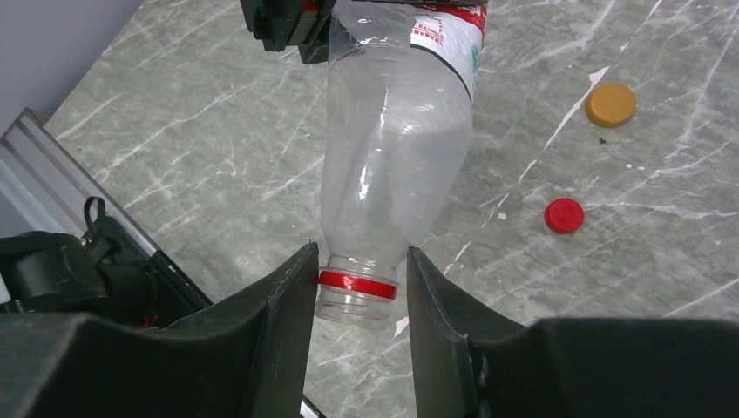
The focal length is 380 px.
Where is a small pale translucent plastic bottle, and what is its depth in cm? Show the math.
Location: (403, 48)
Edges: (324, 162), (458, 169)
Span in pixels = sqrt((458 - 324)^2 + (169 - 162)^2) = 134 px
True span ≈ 5.2 cm
Depth = focal length * true span / span in pixels = 380 * 5.2 / 134 = 14.7 cm
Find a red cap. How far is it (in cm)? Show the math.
Location: (563, 213)
Edges: (551, 229), (577, 202)
Span in pixels = sqrt((577 - 551)^2 + (229 - 202)^2) = 37 px
True span ≈ 3.3 cm
Depth = focal length * true span / span in pixels = 380 * 3.3 / 37 = 33.9 cm
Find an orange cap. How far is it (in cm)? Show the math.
Location: (612, 100)
Edges: (593, 122), (628, 88)
Span in pixels = sqrt((628 - 593)^2 + (122 - 88)^2) = 49 px
True span ≈ 4.3 cm
Depth = focal length * true span / span in pixels = 380 * 4.3 / 49 = 33.3 cm
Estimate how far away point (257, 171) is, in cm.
41.2
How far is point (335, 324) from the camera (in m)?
0.371
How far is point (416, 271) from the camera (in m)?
0.115
